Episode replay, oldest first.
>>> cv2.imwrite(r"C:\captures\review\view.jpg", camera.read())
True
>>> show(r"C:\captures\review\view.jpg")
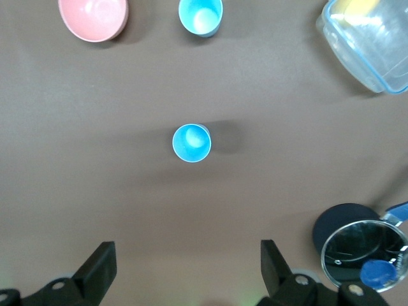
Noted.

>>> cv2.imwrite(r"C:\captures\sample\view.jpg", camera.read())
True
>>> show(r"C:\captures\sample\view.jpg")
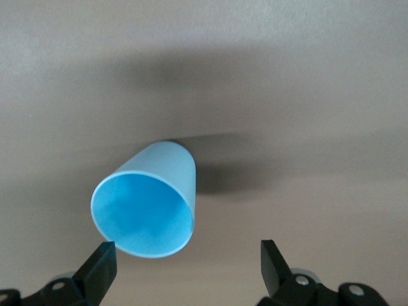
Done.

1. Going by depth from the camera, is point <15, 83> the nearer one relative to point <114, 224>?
No
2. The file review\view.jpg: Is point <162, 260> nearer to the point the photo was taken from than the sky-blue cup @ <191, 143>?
No
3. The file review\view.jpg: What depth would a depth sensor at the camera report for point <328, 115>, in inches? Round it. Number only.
20
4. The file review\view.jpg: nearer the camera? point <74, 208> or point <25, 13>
point <25, 13>
